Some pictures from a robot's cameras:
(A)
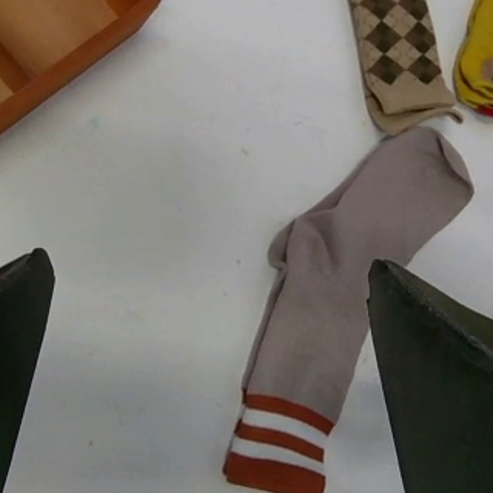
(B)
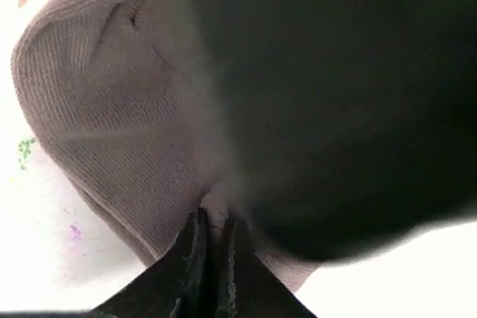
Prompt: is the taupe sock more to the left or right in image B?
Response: Left

